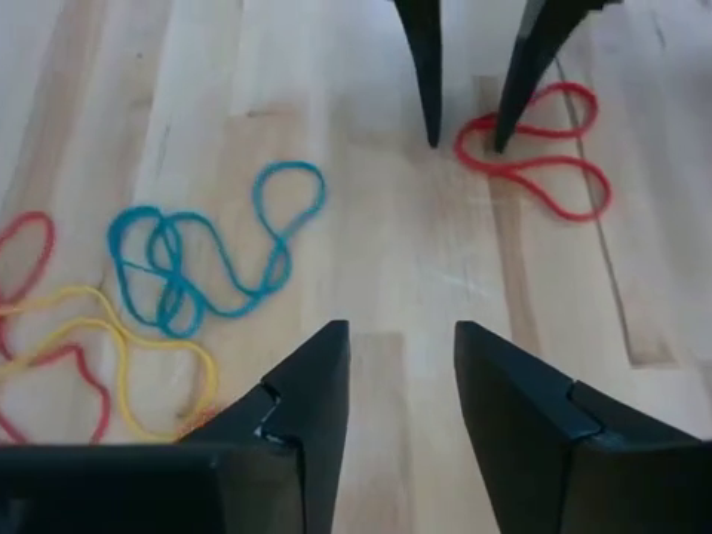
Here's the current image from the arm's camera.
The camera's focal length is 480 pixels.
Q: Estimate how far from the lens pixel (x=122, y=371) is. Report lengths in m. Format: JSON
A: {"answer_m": 0.211}
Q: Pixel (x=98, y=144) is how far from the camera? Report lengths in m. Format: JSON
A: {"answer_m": 0.265}
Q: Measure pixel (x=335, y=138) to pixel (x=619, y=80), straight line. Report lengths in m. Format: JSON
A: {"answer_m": 0.146}
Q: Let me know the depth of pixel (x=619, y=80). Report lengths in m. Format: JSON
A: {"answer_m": 0.239}
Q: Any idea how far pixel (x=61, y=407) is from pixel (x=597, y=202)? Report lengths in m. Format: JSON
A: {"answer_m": 0.250}
